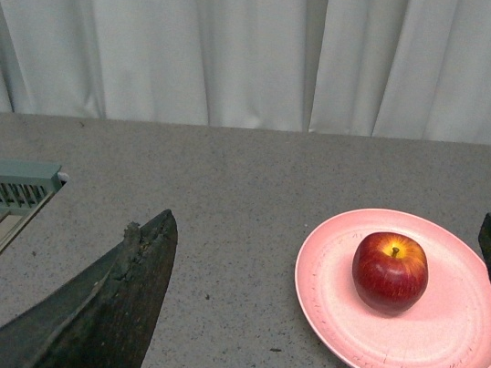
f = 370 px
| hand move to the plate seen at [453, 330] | 16 cm right, then 28 cm down, then 16 cm forward |
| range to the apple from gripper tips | 29 cm |
